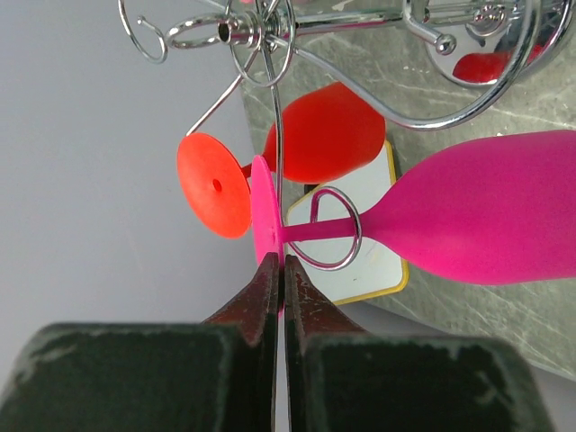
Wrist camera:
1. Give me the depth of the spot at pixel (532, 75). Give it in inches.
Approx. 14.2 in.
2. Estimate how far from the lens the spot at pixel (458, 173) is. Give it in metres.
Approx. 0.159 m.
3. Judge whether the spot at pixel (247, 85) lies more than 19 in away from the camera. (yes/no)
Yes.
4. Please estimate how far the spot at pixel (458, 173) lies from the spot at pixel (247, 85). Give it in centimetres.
Approx. 61.7 cm.
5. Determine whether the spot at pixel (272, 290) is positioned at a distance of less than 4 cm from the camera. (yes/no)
No.
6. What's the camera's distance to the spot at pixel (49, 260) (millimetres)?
Approx. 551 mm.
